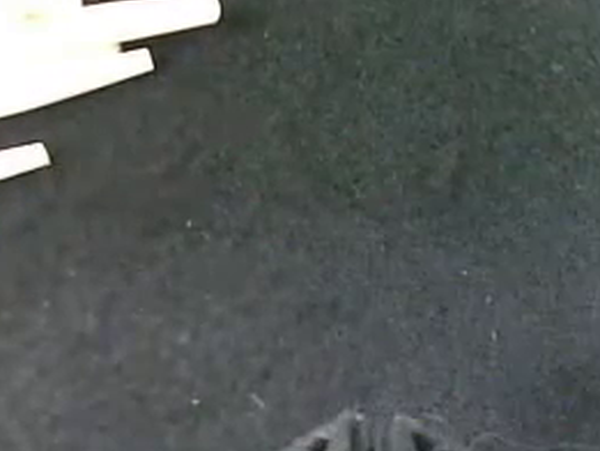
1. How far is the spot at 548,295 from where the picture was taken?
7 in.
2. how much behind the spot at 477,424 is the spot at 293,58
1 in.
3. Camera distance of the spot at 391,111?
8 in.
4. How far is the spot at 334,93 from where the picture was taken?
8 in.
5. Say the depth of the spot at 127,67.
8 in.
6. How much distance lies between the spot at 548,295 and the spot at 391,111, point to point?
2 in.
